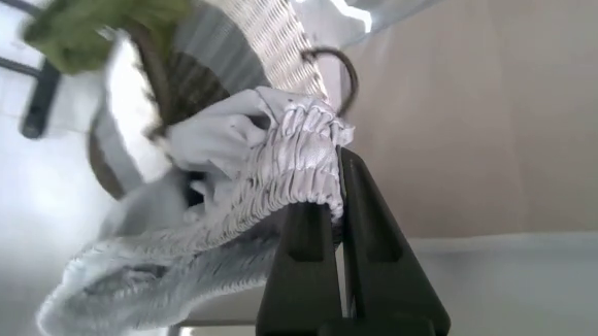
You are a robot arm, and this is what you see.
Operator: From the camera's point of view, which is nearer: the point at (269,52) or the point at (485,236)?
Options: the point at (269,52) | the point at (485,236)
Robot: the point at (269,52)
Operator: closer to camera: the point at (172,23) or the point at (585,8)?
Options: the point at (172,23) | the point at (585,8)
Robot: the point at (172,23)
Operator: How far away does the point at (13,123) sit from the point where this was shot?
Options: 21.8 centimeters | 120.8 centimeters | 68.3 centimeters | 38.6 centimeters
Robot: 68.3 centimeters
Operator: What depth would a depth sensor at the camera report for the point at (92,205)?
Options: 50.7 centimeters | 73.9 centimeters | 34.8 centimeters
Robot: 73.9 centimeters
